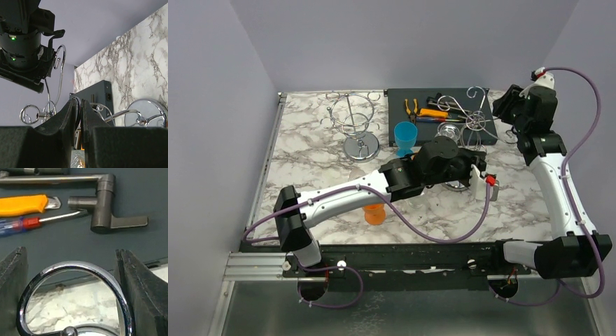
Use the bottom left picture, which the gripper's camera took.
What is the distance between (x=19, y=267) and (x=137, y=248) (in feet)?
1.001

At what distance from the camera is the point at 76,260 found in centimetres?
44.7

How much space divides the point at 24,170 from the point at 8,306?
406 millimetres

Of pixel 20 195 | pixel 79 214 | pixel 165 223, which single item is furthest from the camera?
pixel 20 195

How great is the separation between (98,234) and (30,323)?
0.170 metres

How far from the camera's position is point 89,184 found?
0.449m

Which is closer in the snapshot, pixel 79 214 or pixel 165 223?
pixel 165 223

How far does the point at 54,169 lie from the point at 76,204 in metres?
0.070

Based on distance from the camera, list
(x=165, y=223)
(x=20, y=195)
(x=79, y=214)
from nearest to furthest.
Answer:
(x=165, y=223)
(x=79, y=214)
(x=20, y=195)

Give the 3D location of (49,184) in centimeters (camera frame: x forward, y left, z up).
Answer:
(47.9, 5.4, 10.5)

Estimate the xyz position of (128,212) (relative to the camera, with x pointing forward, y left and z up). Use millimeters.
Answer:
(431, -63, 55)

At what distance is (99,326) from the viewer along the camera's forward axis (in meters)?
0.436

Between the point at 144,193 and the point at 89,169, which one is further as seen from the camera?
the point at 89,169

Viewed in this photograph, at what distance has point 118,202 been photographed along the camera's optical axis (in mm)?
439

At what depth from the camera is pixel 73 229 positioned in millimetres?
450

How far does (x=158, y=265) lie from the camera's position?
427 mm

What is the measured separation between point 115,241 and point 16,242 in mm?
150

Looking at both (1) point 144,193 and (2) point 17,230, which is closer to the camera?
(1) point 144,193

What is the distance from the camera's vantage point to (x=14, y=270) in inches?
4.65

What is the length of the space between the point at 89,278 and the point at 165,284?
13.64 inches

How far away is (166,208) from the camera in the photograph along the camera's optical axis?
41.7 centimetres

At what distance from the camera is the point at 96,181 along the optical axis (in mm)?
438

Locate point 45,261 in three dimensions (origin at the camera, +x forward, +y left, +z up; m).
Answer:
(0.449, 0.055, -0.013)
